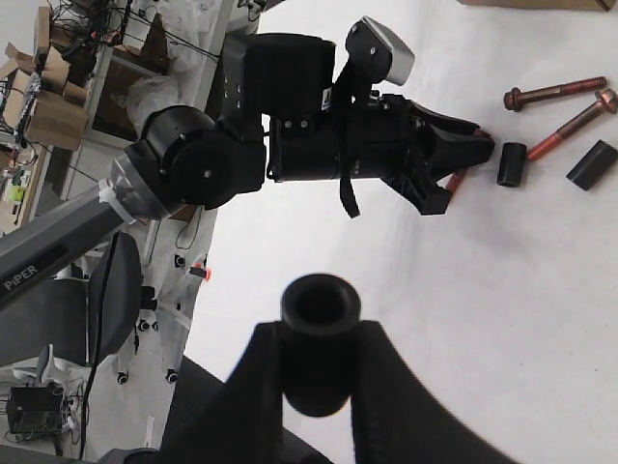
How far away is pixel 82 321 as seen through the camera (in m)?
2.309

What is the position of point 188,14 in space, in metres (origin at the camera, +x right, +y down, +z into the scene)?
(-0.660, -1.052, 2.561)

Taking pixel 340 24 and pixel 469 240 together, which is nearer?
pixel 469 240

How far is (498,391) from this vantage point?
364 mm

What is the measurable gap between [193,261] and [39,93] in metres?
1.077

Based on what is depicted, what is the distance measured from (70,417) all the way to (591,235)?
158.22 inches

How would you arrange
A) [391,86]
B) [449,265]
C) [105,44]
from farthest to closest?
[105,44], [391,86], [449,265]

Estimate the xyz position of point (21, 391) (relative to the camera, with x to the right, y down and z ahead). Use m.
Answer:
(-2.081, 1.284, 3.444)

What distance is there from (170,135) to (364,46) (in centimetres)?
14.9

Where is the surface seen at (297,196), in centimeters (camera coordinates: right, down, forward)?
(-2.0, -2.0, 62.2)

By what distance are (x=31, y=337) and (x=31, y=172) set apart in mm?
963

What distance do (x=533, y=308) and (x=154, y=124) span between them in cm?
31.1

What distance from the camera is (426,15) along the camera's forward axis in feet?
1.647

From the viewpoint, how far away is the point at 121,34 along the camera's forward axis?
7.801 feet

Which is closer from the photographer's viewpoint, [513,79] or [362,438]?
[362,438]

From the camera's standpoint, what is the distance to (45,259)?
35.2 cm

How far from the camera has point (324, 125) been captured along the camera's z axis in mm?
353

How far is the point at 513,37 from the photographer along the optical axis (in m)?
0.415

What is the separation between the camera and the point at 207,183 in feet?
1.147

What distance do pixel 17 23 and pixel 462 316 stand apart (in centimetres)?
329.7

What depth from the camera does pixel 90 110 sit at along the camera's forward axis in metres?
2.293

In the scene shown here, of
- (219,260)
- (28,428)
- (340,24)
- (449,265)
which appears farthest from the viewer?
(28,428)

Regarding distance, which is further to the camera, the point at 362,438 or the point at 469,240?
the point at 469,240
